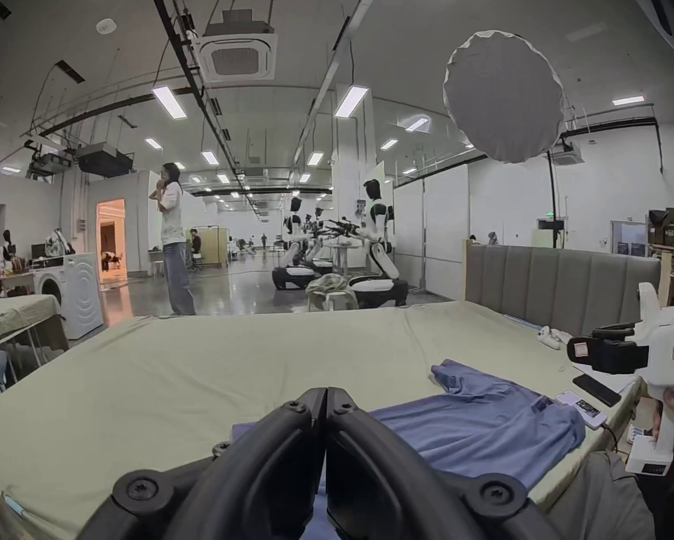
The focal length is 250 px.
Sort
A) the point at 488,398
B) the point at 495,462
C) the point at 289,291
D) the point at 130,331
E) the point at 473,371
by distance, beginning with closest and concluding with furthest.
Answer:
the point at 495,462, the point at 488,398, the point at 473,371, the point at 130,331, the point at 289,291

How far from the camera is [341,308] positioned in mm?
1822

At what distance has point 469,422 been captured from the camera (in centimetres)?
39.8

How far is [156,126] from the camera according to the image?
16.755 ft

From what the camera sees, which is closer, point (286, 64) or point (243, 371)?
point (243, 371)

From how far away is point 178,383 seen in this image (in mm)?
508

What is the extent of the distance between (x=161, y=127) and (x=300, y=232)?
5.662 meters

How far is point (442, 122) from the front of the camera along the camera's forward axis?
6.860 metres

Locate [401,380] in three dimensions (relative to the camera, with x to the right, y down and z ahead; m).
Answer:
(0.168, 0.282, 0.591)

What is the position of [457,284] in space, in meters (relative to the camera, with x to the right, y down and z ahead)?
(1.578, 0.181, 3.034)

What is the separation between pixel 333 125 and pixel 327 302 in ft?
19.828

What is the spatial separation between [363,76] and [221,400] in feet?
23.150

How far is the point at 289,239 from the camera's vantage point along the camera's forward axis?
13.532 ft

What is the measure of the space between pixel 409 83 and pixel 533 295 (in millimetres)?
6693

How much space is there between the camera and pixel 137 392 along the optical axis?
1.417ft

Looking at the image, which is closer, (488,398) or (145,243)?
(488,398)

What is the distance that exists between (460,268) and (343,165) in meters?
4.469

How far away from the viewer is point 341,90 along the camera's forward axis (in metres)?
5.539

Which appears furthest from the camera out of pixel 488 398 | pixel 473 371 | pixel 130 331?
pixel 130 331

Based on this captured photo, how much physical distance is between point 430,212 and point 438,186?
16.88 inches

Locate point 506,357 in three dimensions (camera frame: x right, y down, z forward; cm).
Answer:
(55.1, 27.4, 66.0)

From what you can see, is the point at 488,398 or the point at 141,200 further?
the point at 141,200

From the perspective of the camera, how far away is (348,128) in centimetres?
614.3
